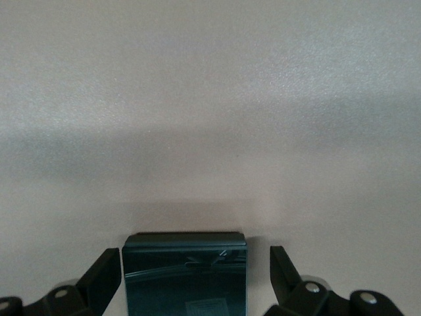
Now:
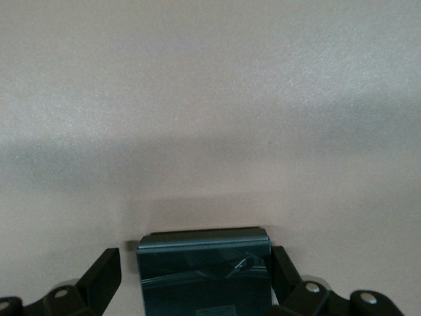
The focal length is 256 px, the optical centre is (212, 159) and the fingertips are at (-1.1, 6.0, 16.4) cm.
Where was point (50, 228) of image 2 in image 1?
[46, 221]
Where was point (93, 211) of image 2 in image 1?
[88, 204]
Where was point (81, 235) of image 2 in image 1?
[75, 229]
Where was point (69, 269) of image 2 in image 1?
[64, 263]
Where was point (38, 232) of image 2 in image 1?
[34, 225]
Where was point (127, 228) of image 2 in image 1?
[117, 224]
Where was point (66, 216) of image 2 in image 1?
[62, 208]
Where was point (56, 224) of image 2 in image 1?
[51, 217]
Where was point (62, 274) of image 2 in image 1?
[57, 268]
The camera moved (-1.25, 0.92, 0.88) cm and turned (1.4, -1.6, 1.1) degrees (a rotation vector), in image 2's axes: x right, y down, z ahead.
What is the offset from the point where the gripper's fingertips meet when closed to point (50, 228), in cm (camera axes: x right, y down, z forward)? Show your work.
In image 1: (46, 221)
Lens distortion: small
With the camera's turn undone = (46, 221) rotated by (-1.4, 1.6, -1.1) degrees = (56, 230)
Shift in x = 56 − 50 = 6 px, too small to triangulate
Estimated depth ≈ 14.6 cm
Right of the camera ≈ -9.4 cm
Down from the camera ≈ 4.0 cm
From the fingertips = (right, down, depth) − fingertips = (-9.4, 4.0, 14.6) − (-1.1, 6.0, 16.4) = (-8.3, -2.0, -1.8) cm
Between the fingers? no
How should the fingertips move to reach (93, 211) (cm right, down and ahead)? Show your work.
In image 1: (88, 204)
Lens distortion: too large to triangulate
Estimated depth ≈ 14.4 cm
Right of the camera = (x − centre x) × depth ÷ focal length = (93 − 212) × 14.4 ÷ 256 = -6.7 cm
Down from the camera = (y − centre y) × depth ÷ focal length = (211 − 159) × 14.4 ÷ 256 = 2.9 cm
From the fingertips = (right, down, depth) − fingertips = (-6.7, 2.9, 14.4) − (-1.1, 6.0, 16.4) = (-5.6, -3.1, -2.0) cm
Between the fingers? no
